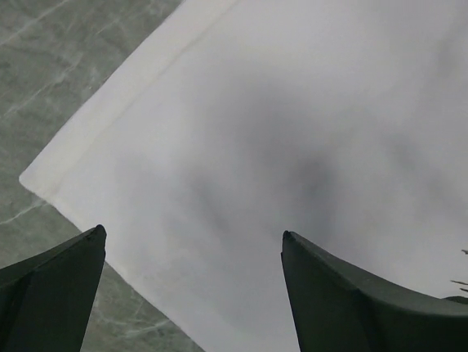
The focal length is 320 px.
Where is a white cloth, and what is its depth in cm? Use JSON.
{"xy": [260, 119], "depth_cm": 20.4}
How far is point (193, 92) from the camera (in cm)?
20.3
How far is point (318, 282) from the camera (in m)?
0.101
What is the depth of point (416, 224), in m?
0.214
